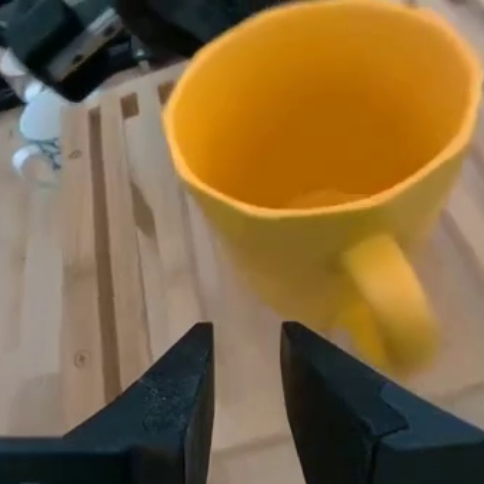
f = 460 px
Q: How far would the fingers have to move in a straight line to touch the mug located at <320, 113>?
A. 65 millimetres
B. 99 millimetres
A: B.
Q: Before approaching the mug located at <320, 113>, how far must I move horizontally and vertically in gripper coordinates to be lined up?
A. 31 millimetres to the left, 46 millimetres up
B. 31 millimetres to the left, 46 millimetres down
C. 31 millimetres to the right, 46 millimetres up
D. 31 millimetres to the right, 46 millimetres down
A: C.
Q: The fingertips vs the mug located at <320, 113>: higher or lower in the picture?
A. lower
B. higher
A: A.
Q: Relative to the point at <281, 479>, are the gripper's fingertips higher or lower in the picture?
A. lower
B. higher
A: B.
